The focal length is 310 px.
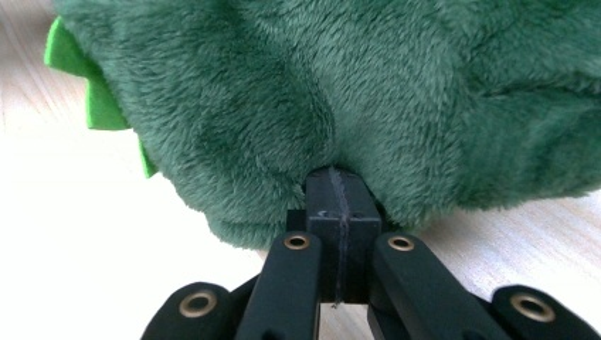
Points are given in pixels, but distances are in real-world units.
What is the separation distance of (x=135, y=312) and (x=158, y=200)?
4.3 centimetres

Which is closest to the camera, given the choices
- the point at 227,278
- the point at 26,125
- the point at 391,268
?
the point at 391,268

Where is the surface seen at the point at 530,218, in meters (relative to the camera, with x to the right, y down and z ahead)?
(0.080, 0.017, 0.106)

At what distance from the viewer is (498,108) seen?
0.079 meters

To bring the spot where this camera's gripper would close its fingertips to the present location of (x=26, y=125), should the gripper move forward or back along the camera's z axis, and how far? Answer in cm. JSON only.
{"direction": "forward", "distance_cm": 4.7}

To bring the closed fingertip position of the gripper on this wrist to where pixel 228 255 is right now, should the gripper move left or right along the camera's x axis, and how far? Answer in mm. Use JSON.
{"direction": "left", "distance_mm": 35}

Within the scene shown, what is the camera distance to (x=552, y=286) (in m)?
0.096

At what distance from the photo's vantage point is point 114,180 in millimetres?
137

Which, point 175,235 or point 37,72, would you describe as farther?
point 37,72

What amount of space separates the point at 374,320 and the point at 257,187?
4.4cm

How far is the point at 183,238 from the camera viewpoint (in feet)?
0.394

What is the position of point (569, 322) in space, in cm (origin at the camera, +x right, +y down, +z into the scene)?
(4.4, 2.5, 5.1)

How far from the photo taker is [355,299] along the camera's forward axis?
0.079 metres

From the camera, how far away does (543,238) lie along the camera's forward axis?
103mm

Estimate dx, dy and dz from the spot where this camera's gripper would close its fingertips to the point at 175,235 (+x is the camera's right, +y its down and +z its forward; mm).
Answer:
(-58, 20, 9)

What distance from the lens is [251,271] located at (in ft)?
0.336

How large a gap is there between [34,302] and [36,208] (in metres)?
0.041

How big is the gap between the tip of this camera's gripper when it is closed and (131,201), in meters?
0.083

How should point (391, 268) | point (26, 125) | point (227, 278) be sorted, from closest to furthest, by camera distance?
1. point (391, 268)
2. point (227, 278)
3. point (26, 125)

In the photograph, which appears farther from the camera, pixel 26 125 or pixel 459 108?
pixel 26 125

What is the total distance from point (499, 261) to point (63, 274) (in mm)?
161

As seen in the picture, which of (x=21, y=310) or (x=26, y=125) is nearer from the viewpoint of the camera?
(x=21, y=310)

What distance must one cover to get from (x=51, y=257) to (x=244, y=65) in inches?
4.48

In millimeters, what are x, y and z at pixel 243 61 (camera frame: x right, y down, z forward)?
(-16, -31, 87)

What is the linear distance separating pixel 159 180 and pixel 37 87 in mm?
108

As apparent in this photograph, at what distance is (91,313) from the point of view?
0.112m

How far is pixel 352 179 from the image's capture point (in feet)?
0.293
